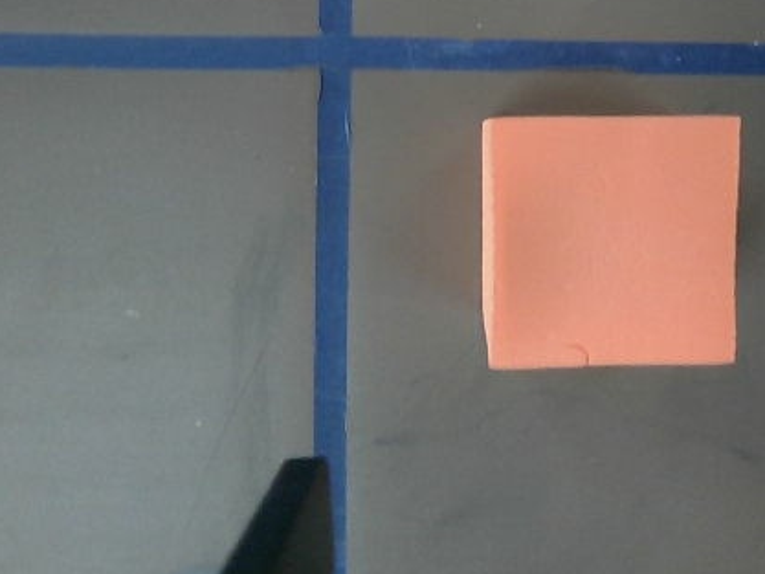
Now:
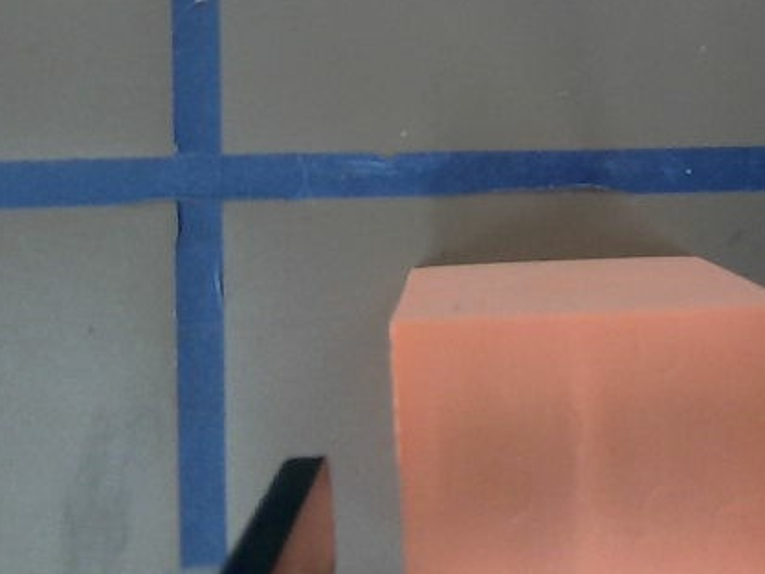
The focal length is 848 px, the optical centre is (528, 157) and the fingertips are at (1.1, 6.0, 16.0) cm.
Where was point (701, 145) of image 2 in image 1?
[688, 41]
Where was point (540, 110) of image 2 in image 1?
[575, 12]
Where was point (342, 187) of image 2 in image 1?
[435, 62]
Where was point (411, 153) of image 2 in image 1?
[484, 39]
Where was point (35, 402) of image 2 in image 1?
[216, 207]
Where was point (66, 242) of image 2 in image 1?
[242, 95]
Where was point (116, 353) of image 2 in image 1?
[274, 174]
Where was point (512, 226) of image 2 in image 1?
[553, 94]
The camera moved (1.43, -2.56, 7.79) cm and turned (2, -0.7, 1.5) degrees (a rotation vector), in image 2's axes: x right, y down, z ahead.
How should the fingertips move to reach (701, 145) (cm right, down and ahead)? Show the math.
Match in image 1: (688, 41)
Lens distortion: small
Corrected for the turn = (688, 41) rotated by (-2, 0.7, -1.5) degrees = (695, 67)
Disparity in y = 67 - 145 = -78 px
Pixels from centre = 67 - 157 = -90 px
Depth = (focal length * move down - pixels from centre * move ahead) / disparity = (848 * (-2.56) - (-90) * 7.79) / (-78) = (-2170.88 - (-701.1)) / (-78) = -1469.78 / (-78) = 18.8 cm
Right of the camera = (x - centre x) * depth / focal length = (701 - 528) * 18.8 / 848 = 3.8 cm
Down from the camera = (y - centre y) * depth / focal length = (145 - 157) * 18.8 / 848 = -0.3 cm
Offset = (right, down, depth) - fingertips = (3.8, -0.3, 18.8) - (1.1, 6.0, 16.0) = (2.7, -6.3, 2.8) cm
Is that point where the fingertips would close? no
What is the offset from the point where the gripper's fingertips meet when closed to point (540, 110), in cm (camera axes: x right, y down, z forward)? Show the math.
Match in image 1: (575, 12)
Lens distortion: small
Corrected for the turn = (575, 12) rotated by (-2, 0.7, -1.5) degrees = (582, 41)
Disparity in y = 41 - 110 = -69 px
Pixels from centre = 41 - 157 = -116 px
Depth = (focal length * move down - pixels from centre * move ahead) / disparity = (848 * (-2.56) - (-116) * 7.79) / (-69) = (-2170.88 - (-903.64)) / (-69) = -1267.24 / (-69) = 18.4 cm
Right of the camera = (x - centre x) * depth / focal length = (540 - 528) * 18.4 / 848 = 0.3 cm
Down from the camera = (y - centre y) * depth / focal length = (110 - 157) * 18.4 / 848 = -1.0 cm
Offset = (right, down, depth) - fingertips = (0.3, -1.0, 18.4) - (1.1, 6.0, 16.0) = (-0.8, -7.0, 2.4) cm
Is that point where the fingertips would close? no
